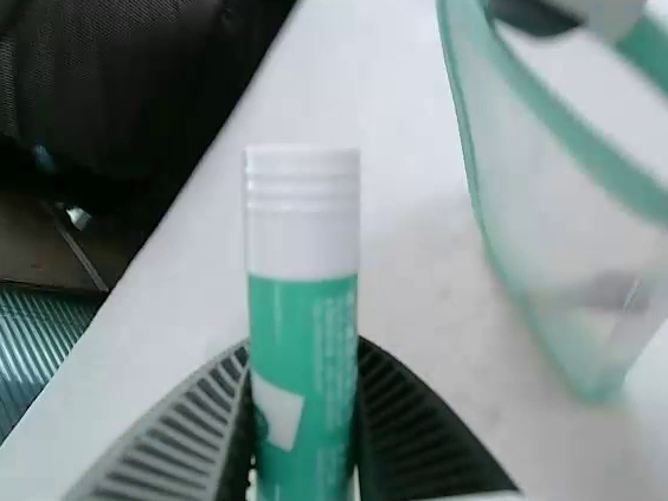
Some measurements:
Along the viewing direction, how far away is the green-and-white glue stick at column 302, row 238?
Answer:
9.7 centimeters
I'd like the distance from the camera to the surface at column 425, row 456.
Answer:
8.9 centimeters
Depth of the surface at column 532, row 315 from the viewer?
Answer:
32.6 centimeters
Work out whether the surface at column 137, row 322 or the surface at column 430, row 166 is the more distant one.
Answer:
The surface at column 137, row 322
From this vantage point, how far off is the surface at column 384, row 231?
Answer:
38.4 centimeters
